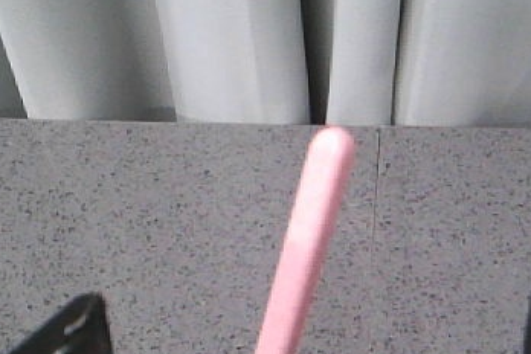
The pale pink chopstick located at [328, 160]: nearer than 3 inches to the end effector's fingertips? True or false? true
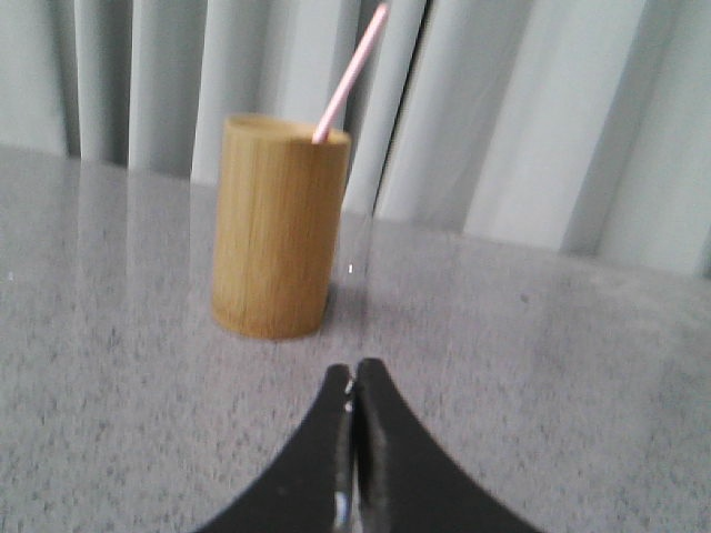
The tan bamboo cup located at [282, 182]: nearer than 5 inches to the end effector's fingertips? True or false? false
